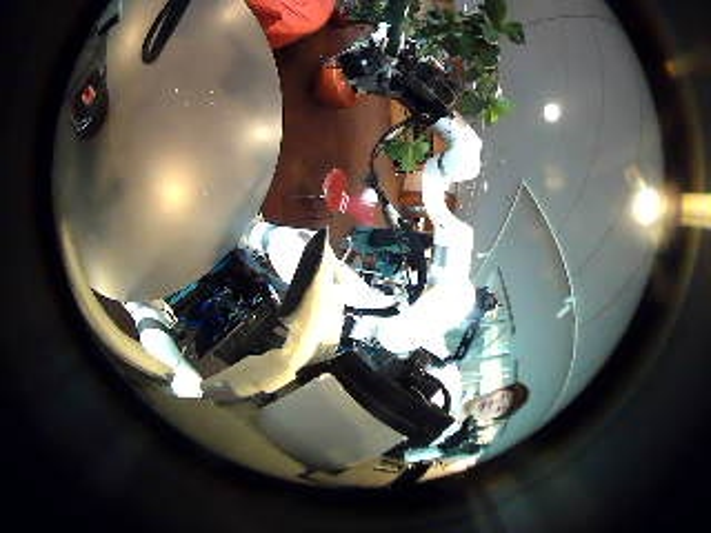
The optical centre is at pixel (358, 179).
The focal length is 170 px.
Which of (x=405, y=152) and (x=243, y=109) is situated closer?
(x=243, y=109)

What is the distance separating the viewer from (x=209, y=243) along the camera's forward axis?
330mm

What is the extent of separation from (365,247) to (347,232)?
439 mm

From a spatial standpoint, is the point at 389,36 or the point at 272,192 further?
the point at 272,192

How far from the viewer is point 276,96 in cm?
54.2

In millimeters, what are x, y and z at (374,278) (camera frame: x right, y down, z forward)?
(365, 2232, 3488)

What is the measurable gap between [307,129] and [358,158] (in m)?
1.607

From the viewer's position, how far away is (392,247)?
247.3cm

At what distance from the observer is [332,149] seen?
2406mm

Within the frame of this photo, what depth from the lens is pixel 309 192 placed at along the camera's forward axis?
194.7cm

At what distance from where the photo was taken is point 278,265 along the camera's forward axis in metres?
0.351

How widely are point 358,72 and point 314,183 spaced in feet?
6.126

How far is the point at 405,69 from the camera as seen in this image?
0.274 meters

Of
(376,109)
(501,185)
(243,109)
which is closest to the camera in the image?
(243,109)

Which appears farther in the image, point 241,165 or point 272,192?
point 272,192

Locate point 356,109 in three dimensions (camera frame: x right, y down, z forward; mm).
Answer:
(-35, -1433, 3248)

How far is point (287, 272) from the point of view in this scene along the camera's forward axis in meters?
0.338

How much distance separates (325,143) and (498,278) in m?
4.051

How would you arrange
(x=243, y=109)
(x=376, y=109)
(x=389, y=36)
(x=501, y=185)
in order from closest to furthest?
(x=389, y=36)
(x=243, y=109)
(x=501, y=185)
(x=376, y=109)

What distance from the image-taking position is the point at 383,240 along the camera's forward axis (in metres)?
2.597

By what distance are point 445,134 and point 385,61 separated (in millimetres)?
199

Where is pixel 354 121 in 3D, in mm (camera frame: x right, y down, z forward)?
(-77, -1157, 3152)

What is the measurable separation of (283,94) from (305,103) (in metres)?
0.357
